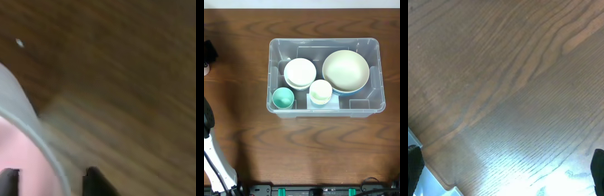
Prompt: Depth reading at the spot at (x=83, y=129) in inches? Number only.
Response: 6.2

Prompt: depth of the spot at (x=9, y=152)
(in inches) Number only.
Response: 5.3

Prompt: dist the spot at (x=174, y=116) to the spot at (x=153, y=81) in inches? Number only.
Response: 0.9

